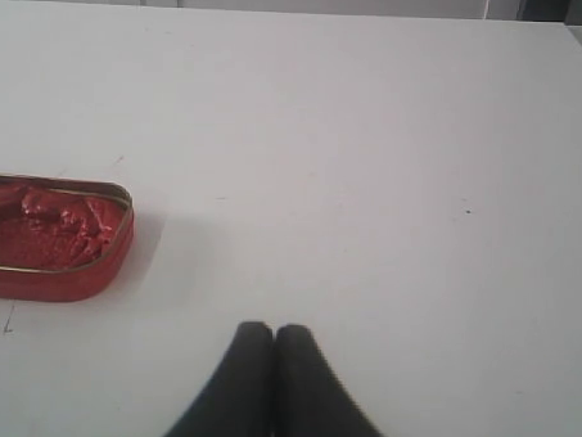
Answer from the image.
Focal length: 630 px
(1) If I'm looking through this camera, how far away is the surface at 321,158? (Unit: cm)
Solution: About 45.3 centimetres.
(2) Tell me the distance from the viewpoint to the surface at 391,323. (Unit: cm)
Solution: It's roughly 33.4 centimetres from the lens.
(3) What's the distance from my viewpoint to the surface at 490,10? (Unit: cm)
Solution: About 75.7 centimetres.
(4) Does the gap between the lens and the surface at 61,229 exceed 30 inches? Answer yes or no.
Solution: No
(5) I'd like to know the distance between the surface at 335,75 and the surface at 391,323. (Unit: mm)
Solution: Close to 286 millimetres.
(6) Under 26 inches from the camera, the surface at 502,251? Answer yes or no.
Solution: Yes
